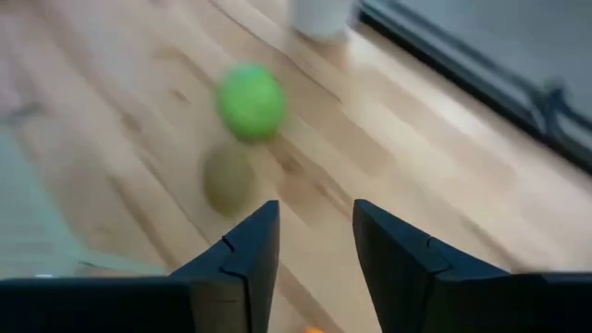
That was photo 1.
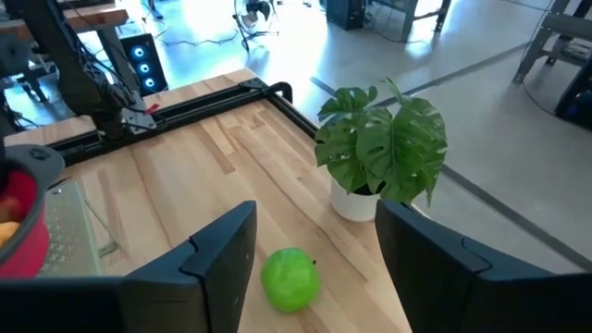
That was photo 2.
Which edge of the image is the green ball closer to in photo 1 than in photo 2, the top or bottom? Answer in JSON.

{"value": "top"}

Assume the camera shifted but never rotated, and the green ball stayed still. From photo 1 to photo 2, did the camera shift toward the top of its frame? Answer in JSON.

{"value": "yes"}

